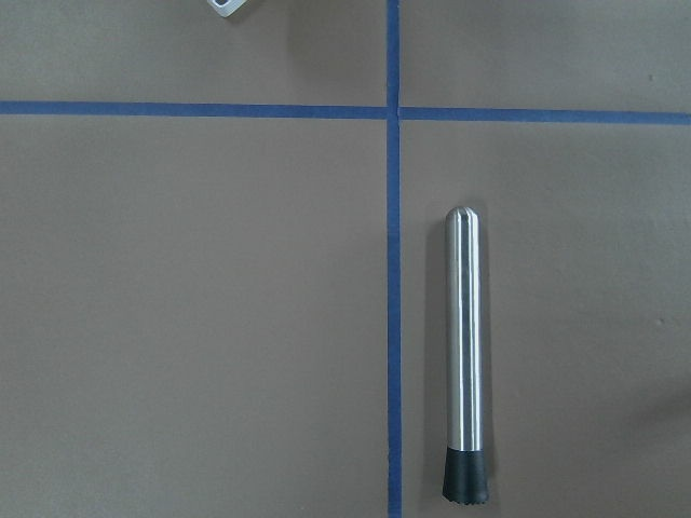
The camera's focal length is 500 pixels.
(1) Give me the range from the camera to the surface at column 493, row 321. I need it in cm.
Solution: The depth of the surface at column 493, row 321 is 38.0 centimeters.
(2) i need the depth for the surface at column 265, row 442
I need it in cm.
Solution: Relative to the camera, the surface at column 265, row 442 sits at a depth of 36.7 centimeters.
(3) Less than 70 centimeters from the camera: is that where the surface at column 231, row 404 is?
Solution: yep
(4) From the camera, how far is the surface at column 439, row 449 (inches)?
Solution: The distance between the lens and the surface at column 439, row 449 is 14.7 inches.
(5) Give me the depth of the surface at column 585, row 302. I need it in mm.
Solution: From the viewpoint of this photo, the surface at column 585, row 302 is 383 millimeters away.
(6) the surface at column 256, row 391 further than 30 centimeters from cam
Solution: yep
